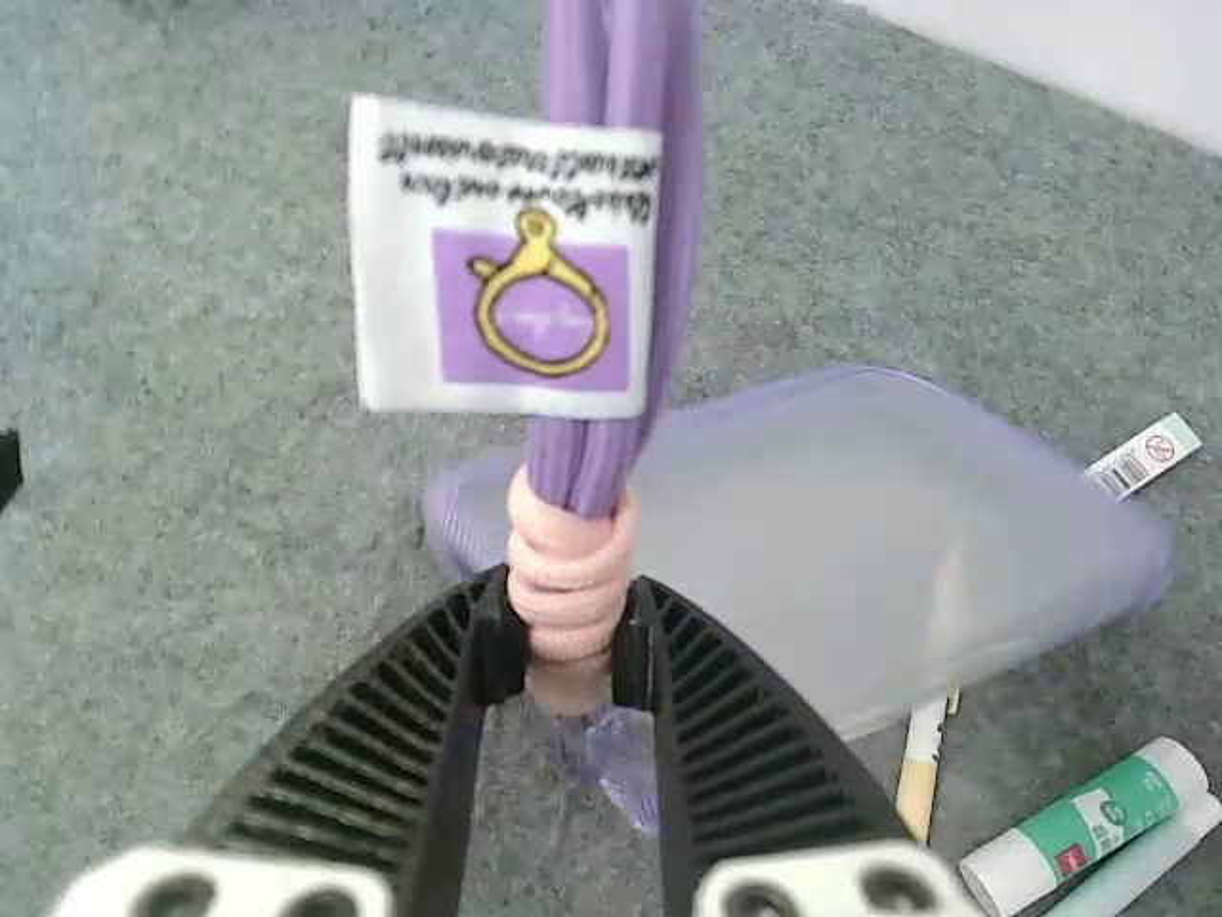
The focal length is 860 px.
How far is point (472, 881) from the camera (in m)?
0.28
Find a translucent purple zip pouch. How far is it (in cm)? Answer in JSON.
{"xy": [860, 537], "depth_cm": 30.3}
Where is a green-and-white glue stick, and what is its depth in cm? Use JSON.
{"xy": [1089, 828], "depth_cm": 26.9}
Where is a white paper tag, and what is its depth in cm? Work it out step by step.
Position in the image: (506, 258)
Opposite edges: (352, 252), (652, 263)
Apparent span = sqrt((652 - 352)^2 + (263 - 252)^2) = 300 px
True span ≈ 2.9 cm
Depth = focal length * true span / apparent span = 860 * 2.9 / 300 = 8.3 cm
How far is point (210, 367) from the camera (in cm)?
36.0
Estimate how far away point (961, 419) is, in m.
0.33
